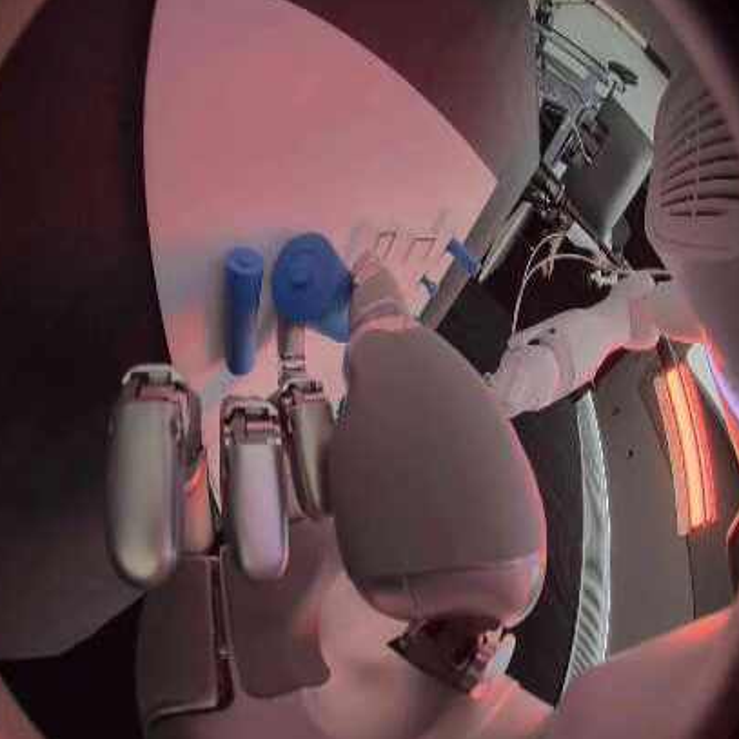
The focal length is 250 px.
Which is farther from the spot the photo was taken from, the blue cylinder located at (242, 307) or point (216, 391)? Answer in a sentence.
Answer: Of the blue cylinder located at (242, 307) and point (216, 391), the more remote from the camera is point (216, 391).
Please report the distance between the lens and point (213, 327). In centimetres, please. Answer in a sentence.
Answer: The distance from the camera to point (213, 327) is 9.6 cm.
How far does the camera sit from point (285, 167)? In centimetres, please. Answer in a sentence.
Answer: Point (285, 167) is at a depth of 7.7 cm.
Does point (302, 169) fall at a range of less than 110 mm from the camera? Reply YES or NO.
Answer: YES
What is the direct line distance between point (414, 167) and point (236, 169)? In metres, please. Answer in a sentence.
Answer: Between point (414, 167) and point (236, 169), the distance is 0.116 m.
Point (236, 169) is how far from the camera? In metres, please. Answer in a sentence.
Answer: The distance from the camera to point (236, 169) is 0.063 m.
